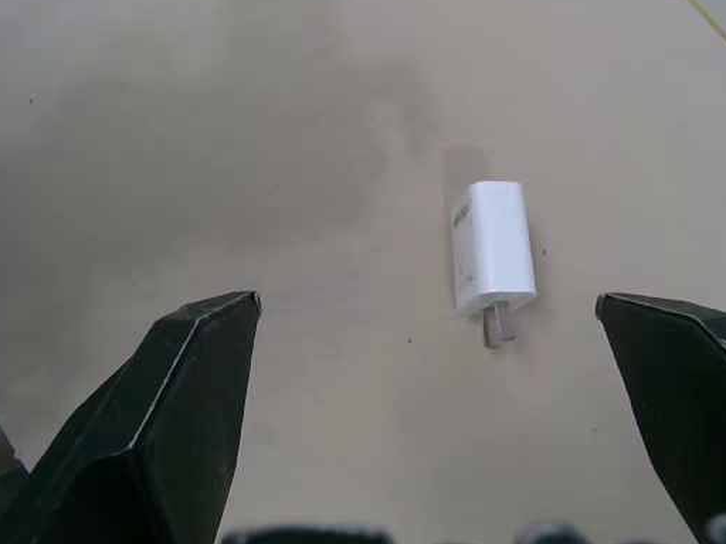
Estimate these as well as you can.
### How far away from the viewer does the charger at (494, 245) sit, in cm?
Estimated at 21.4 cm.

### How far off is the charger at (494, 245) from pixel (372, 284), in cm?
They're about 5.2 cm apart.

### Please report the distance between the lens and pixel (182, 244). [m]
That's 0.228 m.

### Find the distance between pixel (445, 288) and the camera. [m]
Roughly 0.236 m from the viewpoint.

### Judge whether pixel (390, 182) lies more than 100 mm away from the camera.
yes

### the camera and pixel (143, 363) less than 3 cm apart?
no

